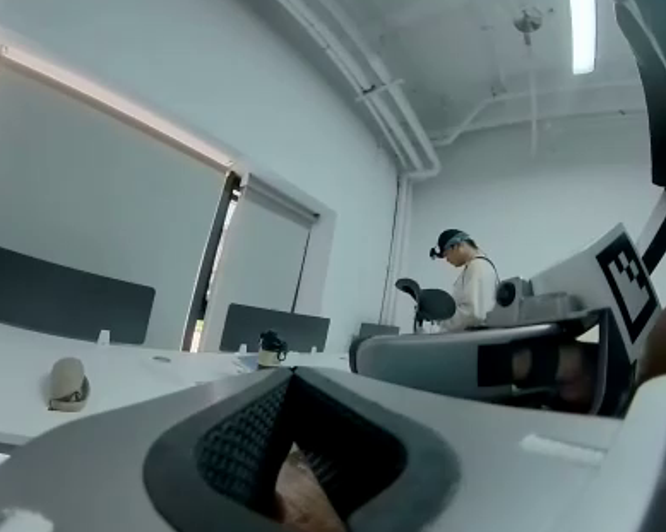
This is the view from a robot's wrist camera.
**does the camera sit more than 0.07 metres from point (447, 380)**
yes

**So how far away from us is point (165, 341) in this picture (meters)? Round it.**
1.1

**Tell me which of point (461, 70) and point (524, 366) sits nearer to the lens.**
point (524, 366)

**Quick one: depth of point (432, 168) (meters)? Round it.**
2.9

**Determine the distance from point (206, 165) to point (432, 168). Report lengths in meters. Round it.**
2.6

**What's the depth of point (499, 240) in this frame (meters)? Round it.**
2.6

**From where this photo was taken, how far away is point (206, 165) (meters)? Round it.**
1.2

